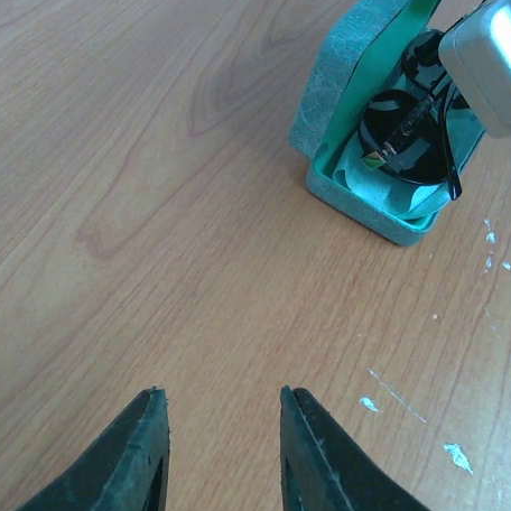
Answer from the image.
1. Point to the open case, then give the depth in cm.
(362, 216), 22 centimeters
